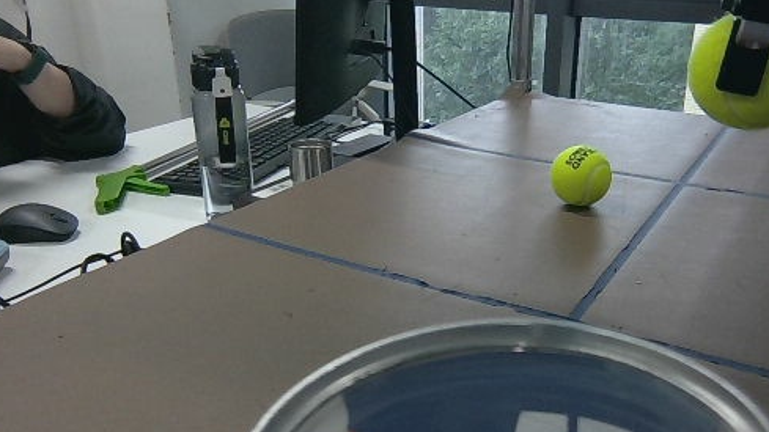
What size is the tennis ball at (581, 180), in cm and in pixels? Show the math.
True span ≈ 6.5 cm
Edge pixels: (581, 145), (581, 205)
Span in the image = 205 - 145 = 60 px
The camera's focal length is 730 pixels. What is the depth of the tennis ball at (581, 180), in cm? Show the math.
Depth = focal length × true span / span in the image = 730 × 6.5 / 60 = 79.1 cm
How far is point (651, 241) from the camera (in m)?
0.733
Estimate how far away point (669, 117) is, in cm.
123.6
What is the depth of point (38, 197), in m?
1.107
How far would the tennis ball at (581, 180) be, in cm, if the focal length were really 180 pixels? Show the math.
Depth = focal length × true span / span in the image = 180 × 6.5 / 60 = 19.5 cm
